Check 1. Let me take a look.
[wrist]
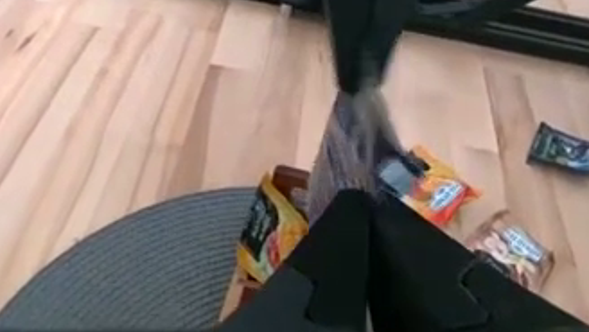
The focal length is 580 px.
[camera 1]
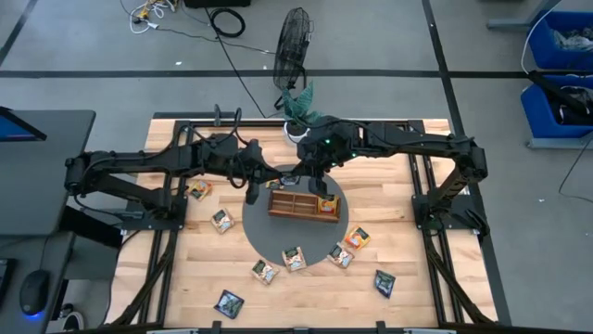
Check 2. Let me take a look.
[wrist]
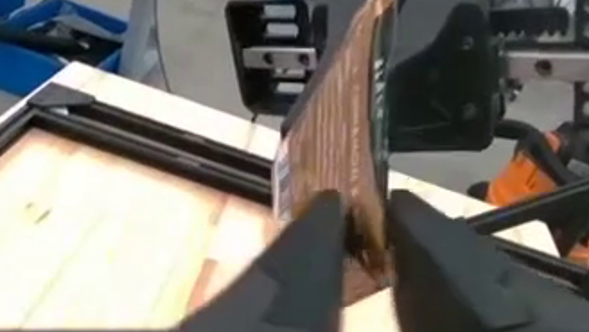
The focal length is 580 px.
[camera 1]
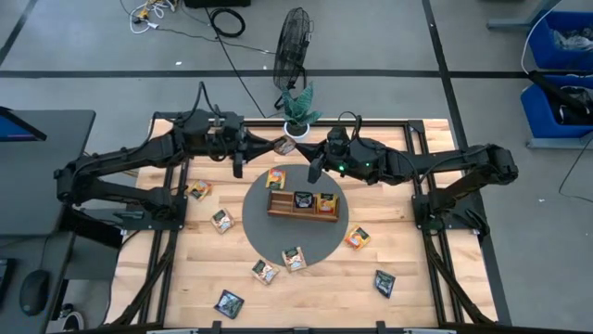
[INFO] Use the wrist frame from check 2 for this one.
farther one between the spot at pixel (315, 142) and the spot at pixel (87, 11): spot at pixel (87, 11)
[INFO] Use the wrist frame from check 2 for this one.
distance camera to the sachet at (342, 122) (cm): 11
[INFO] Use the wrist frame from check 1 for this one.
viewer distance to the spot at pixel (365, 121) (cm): 12
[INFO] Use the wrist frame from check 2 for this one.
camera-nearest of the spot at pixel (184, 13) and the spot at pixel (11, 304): spot at pixel (11, 304)
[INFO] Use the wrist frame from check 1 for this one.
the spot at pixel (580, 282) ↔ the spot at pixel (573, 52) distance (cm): 30
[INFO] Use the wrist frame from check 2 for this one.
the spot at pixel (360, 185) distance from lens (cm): 10
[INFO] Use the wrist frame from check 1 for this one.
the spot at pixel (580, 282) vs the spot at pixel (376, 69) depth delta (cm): 33
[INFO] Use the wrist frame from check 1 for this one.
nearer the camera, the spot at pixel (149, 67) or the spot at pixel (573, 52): spot at pixel (149, 67)
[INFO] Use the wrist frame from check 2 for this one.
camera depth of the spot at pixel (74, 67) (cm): 84
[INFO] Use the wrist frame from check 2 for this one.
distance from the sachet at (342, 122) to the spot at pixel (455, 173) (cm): 276
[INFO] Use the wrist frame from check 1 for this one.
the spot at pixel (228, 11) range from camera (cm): 60
